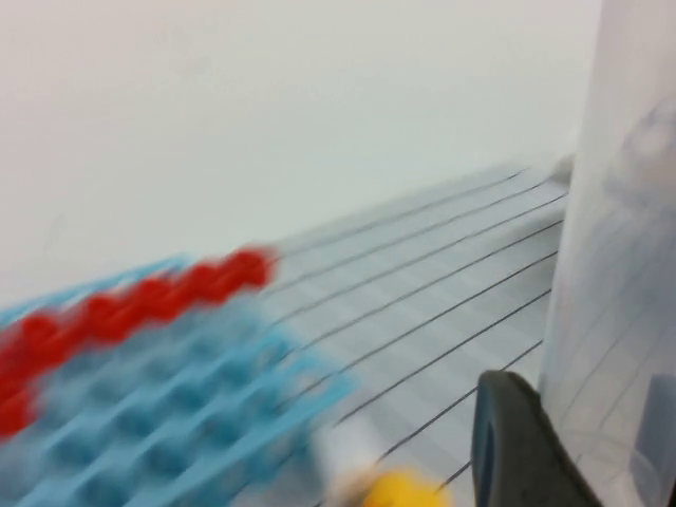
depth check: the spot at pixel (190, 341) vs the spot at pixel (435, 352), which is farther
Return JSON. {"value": "spot at pixel (435, 352)"}
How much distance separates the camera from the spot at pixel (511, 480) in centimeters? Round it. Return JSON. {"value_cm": 8}
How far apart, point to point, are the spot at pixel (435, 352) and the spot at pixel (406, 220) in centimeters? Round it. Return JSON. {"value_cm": 27}
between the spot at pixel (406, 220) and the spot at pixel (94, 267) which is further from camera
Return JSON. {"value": "spot at pixel (406, 220)"}
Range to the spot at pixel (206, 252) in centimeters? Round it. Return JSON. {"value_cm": 60}
